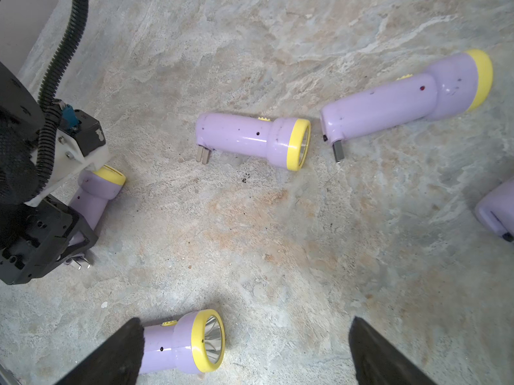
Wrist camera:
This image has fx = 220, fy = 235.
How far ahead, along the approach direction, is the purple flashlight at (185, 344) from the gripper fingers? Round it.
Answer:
Approx. 5 centimeters.
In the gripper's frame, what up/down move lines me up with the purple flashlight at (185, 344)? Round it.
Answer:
9 centimeters down.
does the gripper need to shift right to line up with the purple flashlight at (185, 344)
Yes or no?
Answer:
no
